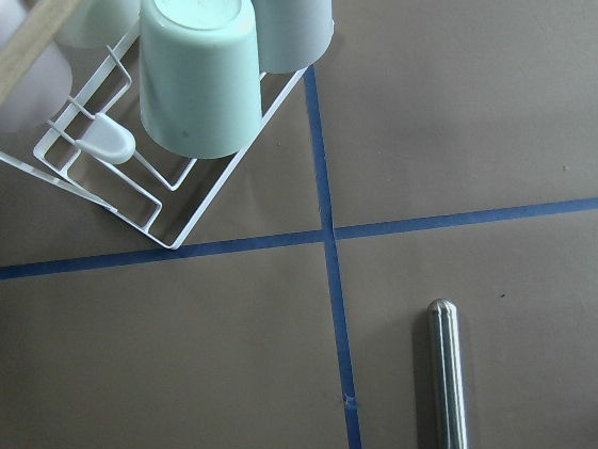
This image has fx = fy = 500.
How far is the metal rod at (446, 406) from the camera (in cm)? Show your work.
Actual size ≈ 2.1 cm
Edge pixels: (436, 407), (463, 405)
Size in pixels = √((463 − 436)² + (407 − 405)²) = 27 px
Distance = focal length × actual size ÷ size in pixels = 500 × 2.1 ÷ 27 = 38.9 cm
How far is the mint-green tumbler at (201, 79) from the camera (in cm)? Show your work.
Actual size ≈ 6.5 cm
Edge pixels: (141, 79), (259, 79)
Size in pixels = 259 − 141 = 118 px
Distance = focal length × actual size ÷ size in pixels = 500 × 6.5 ÷ 118 = 27.5 cm
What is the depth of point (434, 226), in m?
0.408
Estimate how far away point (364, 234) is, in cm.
40.3
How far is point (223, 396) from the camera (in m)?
0.386
